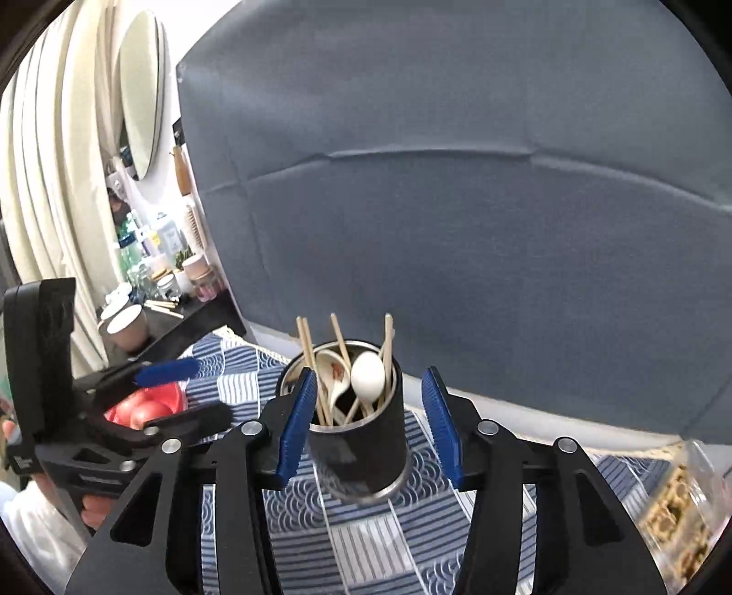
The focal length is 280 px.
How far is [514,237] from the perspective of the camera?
0.220 meters

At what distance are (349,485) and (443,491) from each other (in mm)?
108

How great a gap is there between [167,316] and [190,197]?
280 millimetres

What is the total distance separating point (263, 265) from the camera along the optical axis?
46.1cm

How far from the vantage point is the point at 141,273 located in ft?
2.212

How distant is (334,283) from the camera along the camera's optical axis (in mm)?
383

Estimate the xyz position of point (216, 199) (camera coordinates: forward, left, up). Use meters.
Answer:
(0.445, 0.275, 0.194)

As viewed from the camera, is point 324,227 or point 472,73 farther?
point 324,227

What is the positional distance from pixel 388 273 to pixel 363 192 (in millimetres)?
96

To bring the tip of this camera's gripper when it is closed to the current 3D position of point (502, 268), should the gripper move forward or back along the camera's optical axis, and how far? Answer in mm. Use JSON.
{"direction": "forward", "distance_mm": 112}

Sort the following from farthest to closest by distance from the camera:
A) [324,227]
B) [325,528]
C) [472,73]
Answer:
[324,227] → [325,528] → [472,73]

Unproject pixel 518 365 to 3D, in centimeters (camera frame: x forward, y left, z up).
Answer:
(28.7, -17.7, -7.1)

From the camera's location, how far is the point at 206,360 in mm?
491

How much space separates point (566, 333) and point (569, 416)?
0.464 ft

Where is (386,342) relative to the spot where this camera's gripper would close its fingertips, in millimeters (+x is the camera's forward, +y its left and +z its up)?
(98, -17, 5)

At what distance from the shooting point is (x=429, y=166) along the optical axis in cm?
22.9

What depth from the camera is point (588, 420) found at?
10.27 inches

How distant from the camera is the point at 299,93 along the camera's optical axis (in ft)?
0.818

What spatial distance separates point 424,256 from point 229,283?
1.562 ft

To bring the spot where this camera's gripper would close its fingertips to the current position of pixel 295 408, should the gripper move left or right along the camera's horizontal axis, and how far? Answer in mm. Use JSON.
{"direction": "left", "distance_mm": 25}

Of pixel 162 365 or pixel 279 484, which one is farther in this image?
pixel 162 365

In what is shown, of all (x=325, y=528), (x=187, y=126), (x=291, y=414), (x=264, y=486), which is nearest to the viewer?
(x=264, y=486)

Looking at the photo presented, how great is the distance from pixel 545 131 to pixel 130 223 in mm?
1145

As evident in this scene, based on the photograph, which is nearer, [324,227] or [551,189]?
[551,189]

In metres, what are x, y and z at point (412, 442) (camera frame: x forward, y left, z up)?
(0.320, -0.059, -0.174)

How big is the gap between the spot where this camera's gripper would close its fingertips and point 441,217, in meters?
0.183

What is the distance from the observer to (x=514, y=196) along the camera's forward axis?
0.658 feet
